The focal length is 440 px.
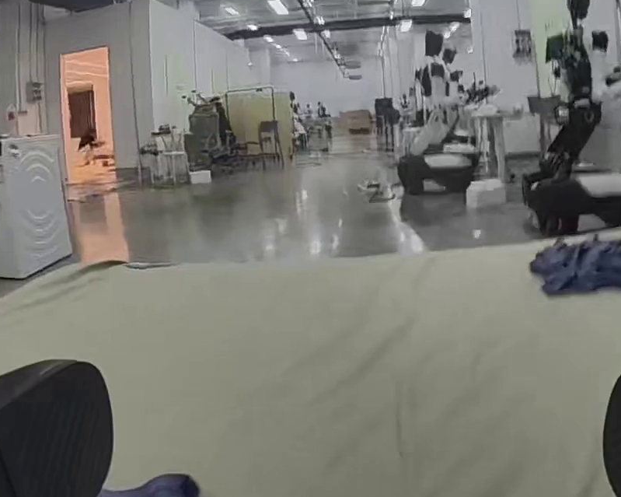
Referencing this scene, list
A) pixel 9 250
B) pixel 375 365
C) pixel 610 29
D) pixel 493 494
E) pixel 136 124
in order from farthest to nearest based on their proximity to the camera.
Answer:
pixel 136 124
pixel 610 29
pixel 9 250
pixel 375 365
pixel 493 494

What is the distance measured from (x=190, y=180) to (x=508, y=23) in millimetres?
5037

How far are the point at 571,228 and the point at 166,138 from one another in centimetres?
579.6

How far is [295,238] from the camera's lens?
3.232m

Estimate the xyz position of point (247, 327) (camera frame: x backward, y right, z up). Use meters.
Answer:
(-0.768, -0.110, -0.139)

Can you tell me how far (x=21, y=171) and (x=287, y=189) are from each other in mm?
3150

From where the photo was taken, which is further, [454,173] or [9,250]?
[454,173]

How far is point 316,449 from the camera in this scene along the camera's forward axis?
453 mm

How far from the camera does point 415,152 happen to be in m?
4.165

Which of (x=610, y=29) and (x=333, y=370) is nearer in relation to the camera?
(x=333, y=370)

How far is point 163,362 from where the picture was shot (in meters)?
0.657

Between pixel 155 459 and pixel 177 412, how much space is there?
9.1cm

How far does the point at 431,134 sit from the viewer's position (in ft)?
13.328

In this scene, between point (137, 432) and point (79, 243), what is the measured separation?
3.372 meters

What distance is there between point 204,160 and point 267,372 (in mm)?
6230

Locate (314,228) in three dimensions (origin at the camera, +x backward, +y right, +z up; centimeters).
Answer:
(-341.2, 2.9, 15.4)

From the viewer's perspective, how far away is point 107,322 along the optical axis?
798 millimetres

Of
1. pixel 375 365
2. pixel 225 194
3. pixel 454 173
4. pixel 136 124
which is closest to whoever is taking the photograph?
pixel 375 365

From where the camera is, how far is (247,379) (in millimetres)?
602

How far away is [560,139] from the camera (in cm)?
243.0

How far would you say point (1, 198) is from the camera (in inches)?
87.38

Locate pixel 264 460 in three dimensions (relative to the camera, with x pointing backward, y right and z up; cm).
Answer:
(-44.2, -5.2, -22.6)
